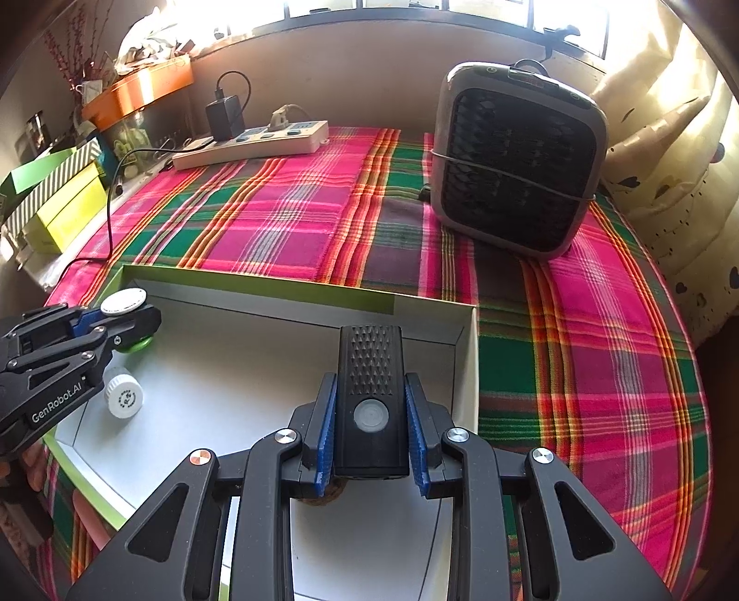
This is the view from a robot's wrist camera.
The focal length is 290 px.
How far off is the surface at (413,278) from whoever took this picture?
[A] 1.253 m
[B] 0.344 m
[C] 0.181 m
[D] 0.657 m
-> [C]
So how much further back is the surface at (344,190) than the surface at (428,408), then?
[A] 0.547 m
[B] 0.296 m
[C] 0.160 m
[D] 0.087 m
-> [C]
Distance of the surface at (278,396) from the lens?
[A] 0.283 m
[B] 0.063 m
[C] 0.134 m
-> [C]
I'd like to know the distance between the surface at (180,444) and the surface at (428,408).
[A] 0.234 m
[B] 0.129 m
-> [B]
